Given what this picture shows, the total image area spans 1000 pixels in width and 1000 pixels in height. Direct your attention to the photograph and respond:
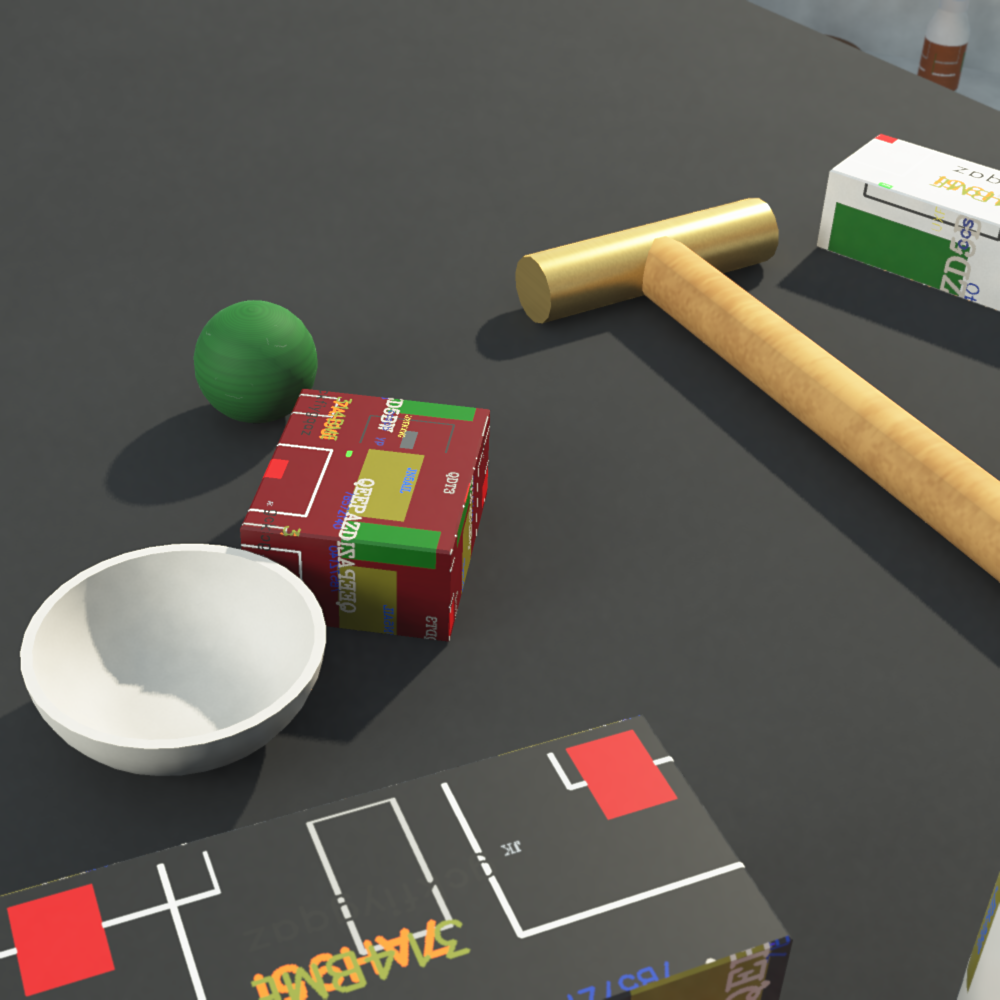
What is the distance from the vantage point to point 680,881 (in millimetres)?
335

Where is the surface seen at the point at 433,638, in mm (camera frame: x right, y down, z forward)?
(-20, 42, 480)

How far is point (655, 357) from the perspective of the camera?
2.005 feet

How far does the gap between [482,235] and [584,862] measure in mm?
394

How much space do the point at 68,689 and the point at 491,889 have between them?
0.16m

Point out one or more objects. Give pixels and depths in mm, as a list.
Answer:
- bowl (174, 657): 466 mm
- hammer (770, 355): 576 mm

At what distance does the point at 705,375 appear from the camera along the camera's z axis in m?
0.60

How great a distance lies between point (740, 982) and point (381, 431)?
0.759 feet

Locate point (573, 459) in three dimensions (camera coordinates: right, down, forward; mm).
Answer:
(26, -14, 557)

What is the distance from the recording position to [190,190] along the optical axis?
0.71m

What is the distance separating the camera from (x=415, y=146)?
2.460ft

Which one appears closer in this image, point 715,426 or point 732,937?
point 732,937

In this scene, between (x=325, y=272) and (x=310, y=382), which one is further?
(x=325, y=272)

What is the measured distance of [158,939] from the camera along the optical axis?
1.047 ft

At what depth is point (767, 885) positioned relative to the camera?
16.23 inches

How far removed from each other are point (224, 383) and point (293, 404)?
0.03 metres

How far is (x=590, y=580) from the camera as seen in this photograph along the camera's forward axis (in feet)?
1.66

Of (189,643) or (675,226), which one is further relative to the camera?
(675,226)
